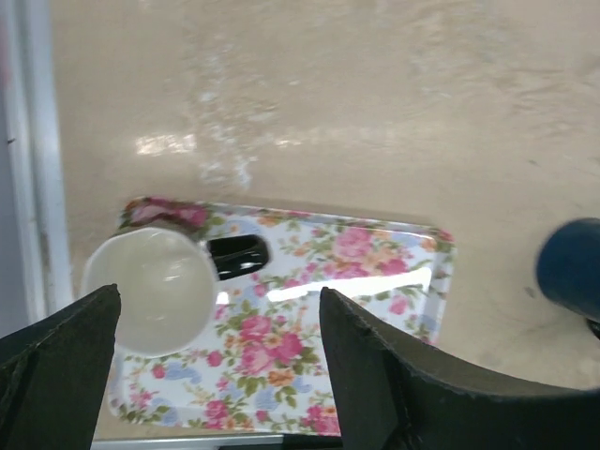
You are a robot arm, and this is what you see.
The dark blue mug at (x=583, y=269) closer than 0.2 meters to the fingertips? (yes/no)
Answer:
No.
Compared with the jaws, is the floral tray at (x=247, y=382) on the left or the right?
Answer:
Right.
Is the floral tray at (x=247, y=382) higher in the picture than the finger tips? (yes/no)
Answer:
No.
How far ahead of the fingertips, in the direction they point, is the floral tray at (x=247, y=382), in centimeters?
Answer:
6.6 centimeters.
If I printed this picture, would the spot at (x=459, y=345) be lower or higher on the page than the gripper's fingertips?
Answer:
Lower.
